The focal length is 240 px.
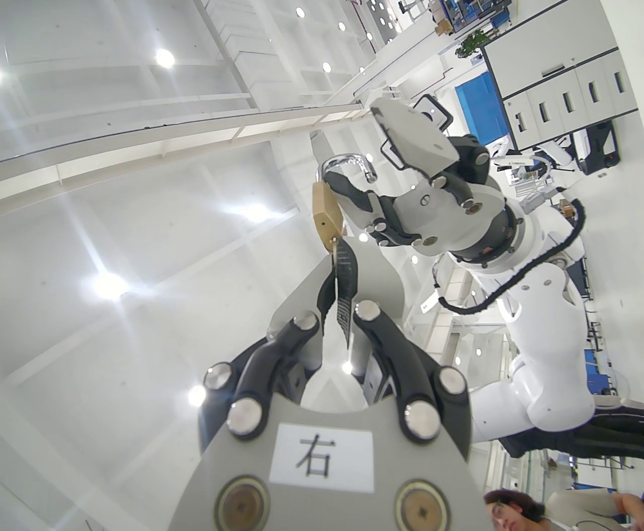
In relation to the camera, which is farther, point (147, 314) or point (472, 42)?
point (472, 42)

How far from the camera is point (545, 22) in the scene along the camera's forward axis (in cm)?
107.0

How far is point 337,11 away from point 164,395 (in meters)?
8.75

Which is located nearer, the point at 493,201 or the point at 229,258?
the point at 493,201

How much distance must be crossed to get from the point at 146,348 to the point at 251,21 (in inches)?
235.32

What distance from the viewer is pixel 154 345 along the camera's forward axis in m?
3.28

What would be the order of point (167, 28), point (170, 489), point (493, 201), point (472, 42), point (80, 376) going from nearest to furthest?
point (493, 201), point (80, 376), point (170, 489), point (167, 28), point (472, 42)

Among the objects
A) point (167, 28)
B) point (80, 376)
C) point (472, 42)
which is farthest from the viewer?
point (472, 42)

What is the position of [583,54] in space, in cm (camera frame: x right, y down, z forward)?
(122.0, -95.4, 102.6)

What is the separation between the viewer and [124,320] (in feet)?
10.10

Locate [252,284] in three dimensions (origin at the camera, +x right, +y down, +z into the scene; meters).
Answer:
(-1.331, 0.564, 4.240)

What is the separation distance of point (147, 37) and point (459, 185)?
541.9 centimetres

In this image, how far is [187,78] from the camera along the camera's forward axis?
12.369ft

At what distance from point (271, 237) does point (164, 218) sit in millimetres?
1759

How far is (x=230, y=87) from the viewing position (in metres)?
4.21

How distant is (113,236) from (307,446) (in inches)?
166.04

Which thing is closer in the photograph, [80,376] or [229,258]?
[80,376]

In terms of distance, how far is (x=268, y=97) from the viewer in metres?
4.51

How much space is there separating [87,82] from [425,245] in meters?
4.79

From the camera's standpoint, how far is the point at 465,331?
572.0 centimetres

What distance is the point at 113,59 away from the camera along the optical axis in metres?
3.04

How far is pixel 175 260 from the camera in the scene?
11.665 ft

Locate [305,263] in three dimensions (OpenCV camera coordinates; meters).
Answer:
(-0.448, 0.226, 4.898)
